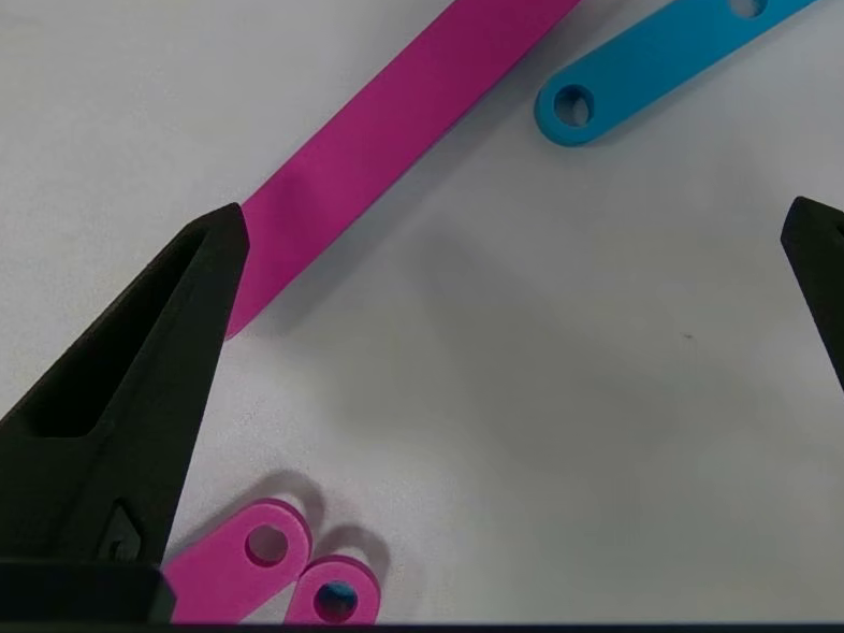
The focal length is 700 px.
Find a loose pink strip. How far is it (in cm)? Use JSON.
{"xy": [424, 106], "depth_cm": 16.1}
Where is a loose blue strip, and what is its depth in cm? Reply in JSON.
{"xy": [741, 0], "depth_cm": 17.5}
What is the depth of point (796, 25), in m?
0.180
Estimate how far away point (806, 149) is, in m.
0.180
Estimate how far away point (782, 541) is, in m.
0.179
